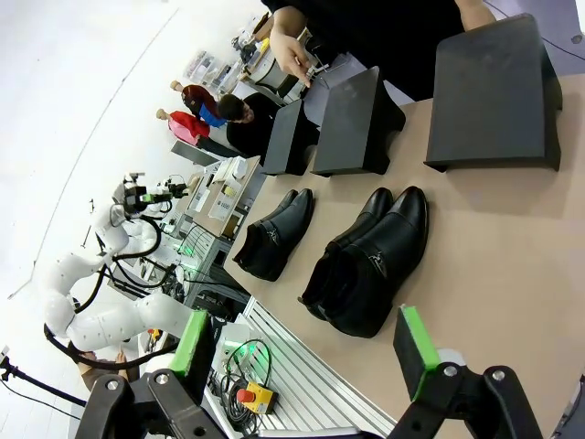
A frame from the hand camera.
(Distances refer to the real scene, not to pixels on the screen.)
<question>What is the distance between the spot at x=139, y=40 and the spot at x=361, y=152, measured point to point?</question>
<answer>about 5.0 m</answer>
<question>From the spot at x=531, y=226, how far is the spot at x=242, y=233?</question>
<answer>about 1.0 m</answer>
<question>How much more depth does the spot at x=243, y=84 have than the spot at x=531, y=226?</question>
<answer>about 4.2 m</answer>
